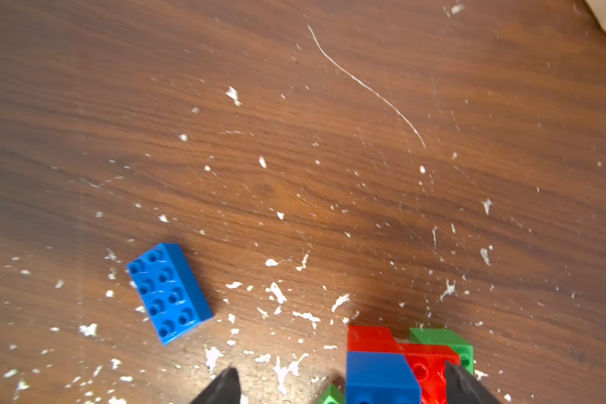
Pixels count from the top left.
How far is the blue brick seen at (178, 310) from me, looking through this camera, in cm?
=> 19.1 centimeters.
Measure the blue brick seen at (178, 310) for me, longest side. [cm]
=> 6.3 centimeters.
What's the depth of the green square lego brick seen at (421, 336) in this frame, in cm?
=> 18.4 centimeters.
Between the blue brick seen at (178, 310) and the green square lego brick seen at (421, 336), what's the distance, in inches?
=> 7.0 inches.
